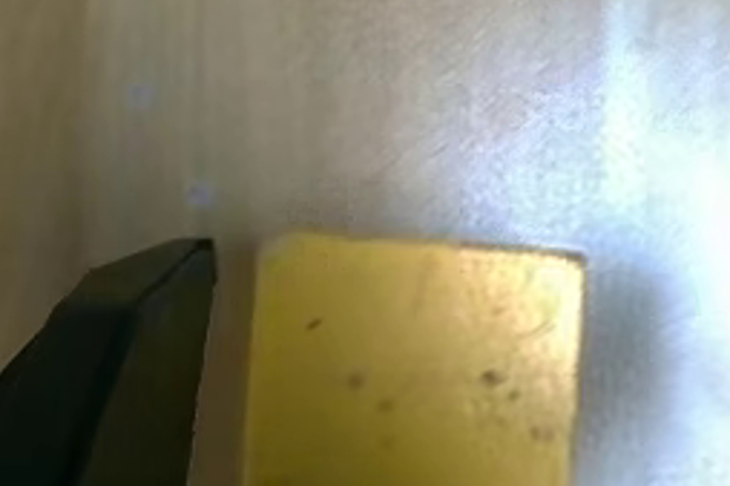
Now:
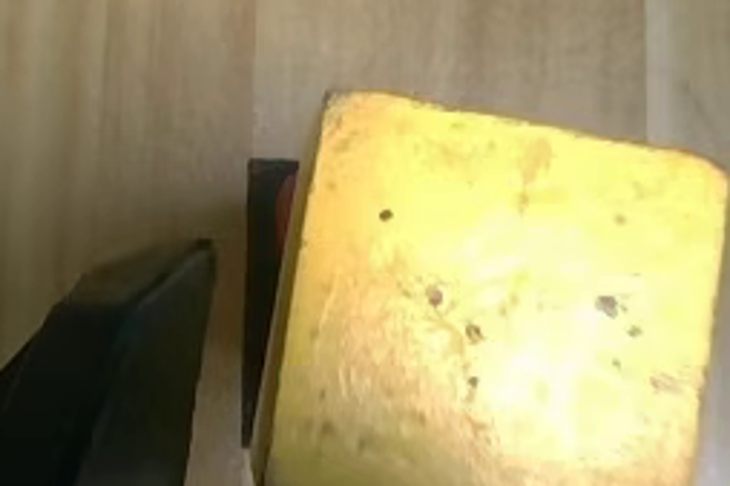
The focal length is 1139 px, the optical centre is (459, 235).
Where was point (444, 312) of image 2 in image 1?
moved
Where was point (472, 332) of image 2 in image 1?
moved
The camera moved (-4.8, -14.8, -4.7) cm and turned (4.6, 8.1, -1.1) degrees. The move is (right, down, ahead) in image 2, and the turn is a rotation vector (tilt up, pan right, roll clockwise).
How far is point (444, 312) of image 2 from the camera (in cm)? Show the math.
Same point in image 1: it moved, so can't triangulate
Depth by eye ~ 9.8 cm
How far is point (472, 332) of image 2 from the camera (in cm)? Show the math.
Same point in image 1: it moved, so can't triangulate
Depth by eye ~ 9.8 cm
